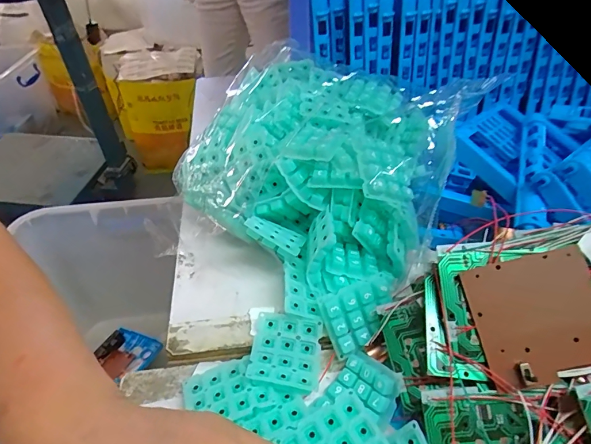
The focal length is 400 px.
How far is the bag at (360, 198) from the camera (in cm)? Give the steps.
Opposite edges: (504, 78), (341, 355)
Physical size ≈ 30.3 cm
Size in pixels = sqrt((504 - 341)^2 + (355 - 78)^2) = 321 px
Distance from the camera = focal length * physical size / size in pixels = 400 * 30.3 / 321 = 37.8 cm
